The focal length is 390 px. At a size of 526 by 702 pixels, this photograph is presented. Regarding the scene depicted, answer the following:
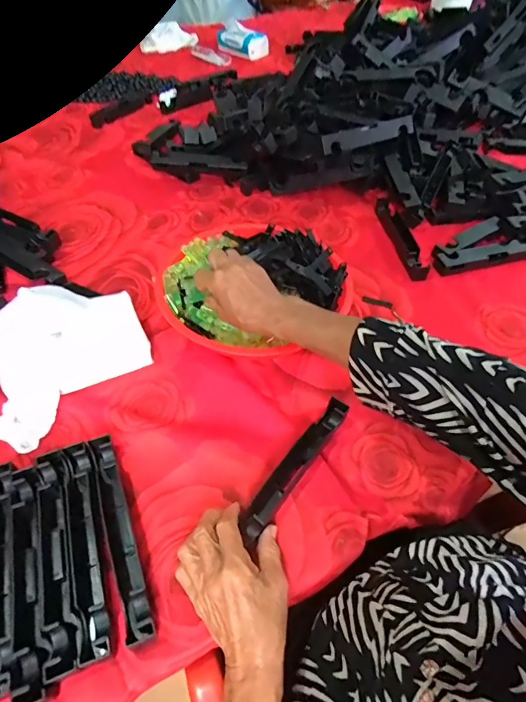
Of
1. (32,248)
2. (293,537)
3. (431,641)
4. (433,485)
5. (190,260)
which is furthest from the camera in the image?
(32,248)

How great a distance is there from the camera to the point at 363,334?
37.1 cm

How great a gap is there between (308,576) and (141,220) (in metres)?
0.635

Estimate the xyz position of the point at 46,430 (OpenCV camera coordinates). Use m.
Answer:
(-0.252, 0.092, 0.458)

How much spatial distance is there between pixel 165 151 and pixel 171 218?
8.55 inches

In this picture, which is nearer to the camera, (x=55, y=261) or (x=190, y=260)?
(x=190, y=260)

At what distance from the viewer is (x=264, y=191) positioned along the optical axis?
2.593 ft

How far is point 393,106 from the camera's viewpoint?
0.767 m

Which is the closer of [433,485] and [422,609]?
[422,609]

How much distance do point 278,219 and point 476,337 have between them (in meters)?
0.395

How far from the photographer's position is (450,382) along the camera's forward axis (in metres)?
0.323

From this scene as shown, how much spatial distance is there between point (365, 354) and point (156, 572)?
0.283 m

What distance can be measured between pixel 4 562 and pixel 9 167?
84.8cm

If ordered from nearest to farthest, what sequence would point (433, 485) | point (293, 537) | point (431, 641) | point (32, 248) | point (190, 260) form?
1. point (431, 641)
2. point (293, 537)
3. point (433, 485)
4. point (190, 260)
5. point (32, 248)

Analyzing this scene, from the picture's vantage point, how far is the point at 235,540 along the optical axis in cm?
34.4

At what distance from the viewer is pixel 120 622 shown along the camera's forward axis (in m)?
0.343

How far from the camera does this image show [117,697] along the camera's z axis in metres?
0.320

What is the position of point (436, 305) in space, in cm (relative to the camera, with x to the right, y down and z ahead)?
(26.6, -6.9, 60.7)

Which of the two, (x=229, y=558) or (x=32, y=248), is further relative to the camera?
(x=32, y=248)

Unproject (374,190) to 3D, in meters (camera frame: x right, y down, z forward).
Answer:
(0.232, -0.334, 0.820)

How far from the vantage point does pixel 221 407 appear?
47.4 cm

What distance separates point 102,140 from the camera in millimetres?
959

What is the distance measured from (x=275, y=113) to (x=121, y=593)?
800 mm
